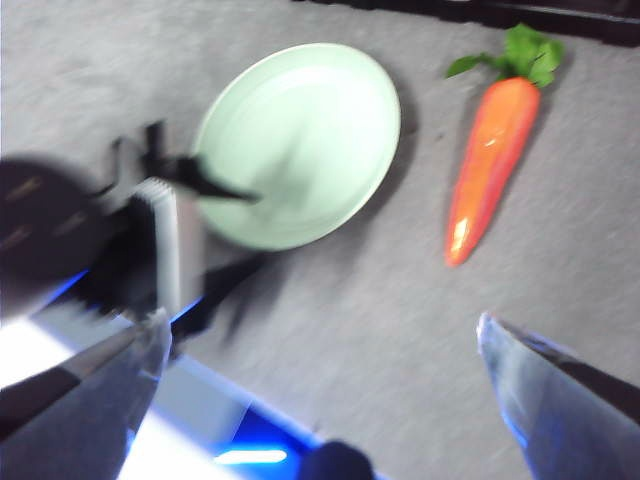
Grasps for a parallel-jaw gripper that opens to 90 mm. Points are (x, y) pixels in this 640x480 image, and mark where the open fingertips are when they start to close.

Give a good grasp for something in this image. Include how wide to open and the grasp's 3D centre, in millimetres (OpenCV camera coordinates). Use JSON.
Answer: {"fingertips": [[450, 172], [523, 188]], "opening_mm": 54, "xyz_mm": [119, -44, 341]}

